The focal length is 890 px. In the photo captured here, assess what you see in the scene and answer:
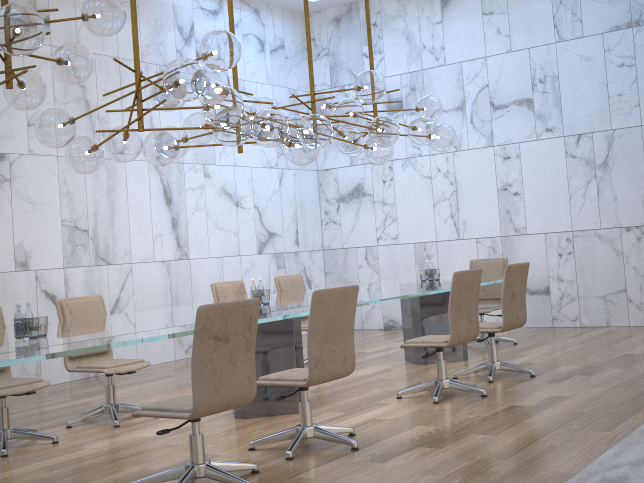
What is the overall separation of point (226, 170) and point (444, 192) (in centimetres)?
312

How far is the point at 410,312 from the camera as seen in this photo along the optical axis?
9192mm

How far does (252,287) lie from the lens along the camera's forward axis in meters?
7.08

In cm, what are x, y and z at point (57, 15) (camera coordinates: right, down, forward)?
(-301, -257, 997)

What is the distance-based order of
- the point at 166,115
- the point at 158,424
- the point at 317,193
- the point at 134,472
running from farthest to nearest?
the point at 317,193 → the point at 166,115 → the point at 158,424 → the point at 134,472

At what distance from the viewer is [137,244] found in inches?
423

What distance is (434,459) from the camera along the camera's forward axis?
200 inches

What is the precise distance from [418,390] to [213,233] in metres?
5.36

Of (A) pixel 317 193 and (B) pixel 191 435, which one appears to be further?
(A) pixel 317 193

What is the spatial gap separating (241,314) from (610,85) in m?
8.06

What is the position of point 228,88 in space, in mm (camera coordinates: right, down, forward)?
(-621, -1017, 5853)

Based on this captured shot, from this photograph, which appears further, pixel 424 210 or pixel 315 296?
pixel 424 210

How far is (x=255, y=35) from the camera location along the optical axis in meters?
12.9

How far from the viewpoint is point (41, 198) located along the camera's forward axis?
9.65 m

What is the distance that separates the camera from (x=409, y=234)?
42.7ft

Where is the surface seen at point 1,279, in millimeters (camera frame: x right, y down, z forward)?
(-3315, 391, 9185)

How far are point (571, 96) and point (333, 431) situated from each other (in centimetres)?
730

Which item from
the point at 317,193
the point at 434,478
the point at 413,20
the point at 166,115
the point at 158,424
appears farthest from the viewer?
the point at 317,193

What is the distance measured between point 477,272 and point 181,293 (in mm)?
5204

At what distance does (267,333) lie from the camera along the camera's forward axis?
6.82m

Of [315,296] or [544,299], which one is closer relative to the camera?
[315,296]

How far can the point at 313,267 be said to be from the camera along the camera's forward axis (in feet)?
44.9

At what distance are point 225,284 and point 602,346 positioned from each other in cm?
406
